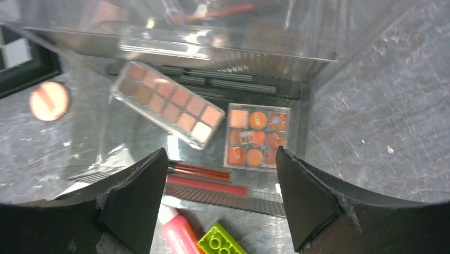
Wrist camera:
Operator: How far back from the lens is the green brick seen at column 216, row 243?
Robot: Depth: 28.4 cm.
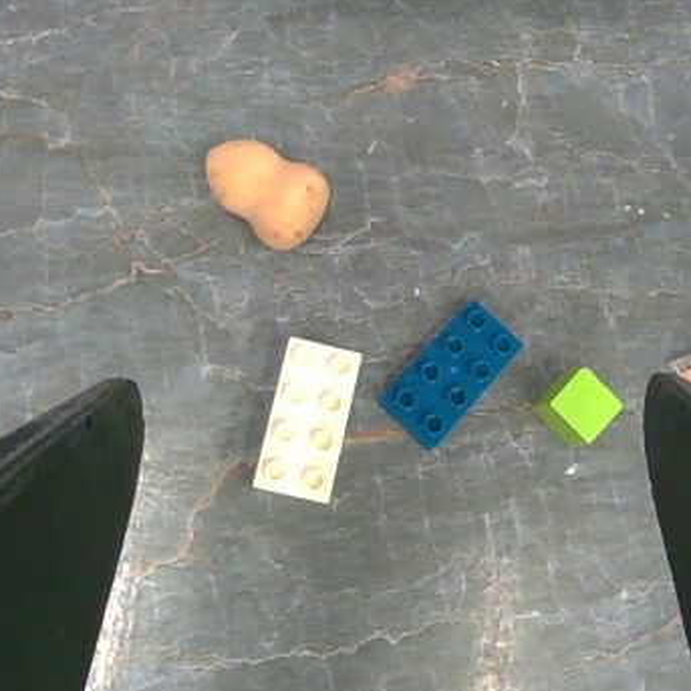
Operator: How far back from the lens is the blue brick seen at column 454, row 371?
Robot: Depth: 38.5 cm.
